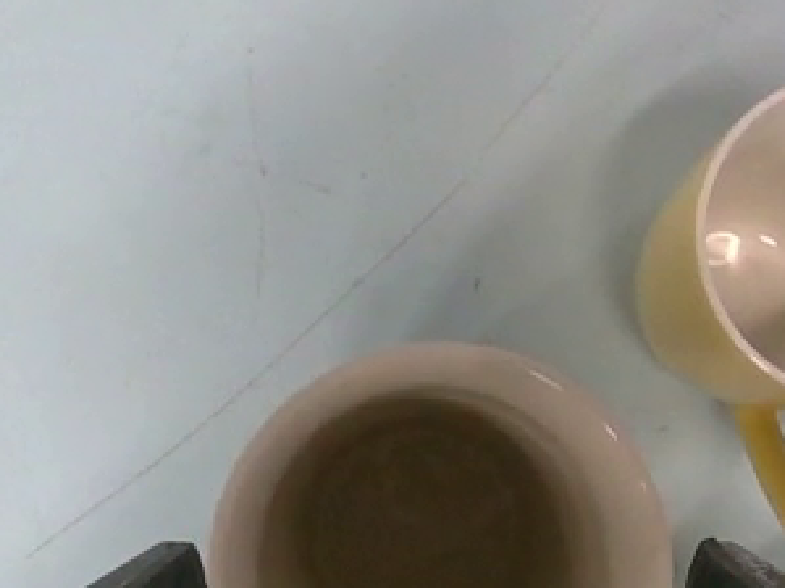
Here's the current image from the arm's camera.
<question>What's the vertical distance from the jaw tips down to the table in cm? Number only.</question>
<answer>19.1</answer>
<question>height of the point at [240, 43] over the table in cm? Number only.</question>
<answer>0.0</answer>
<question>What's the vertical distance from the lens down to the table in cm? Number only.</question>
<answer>34.0</answer>
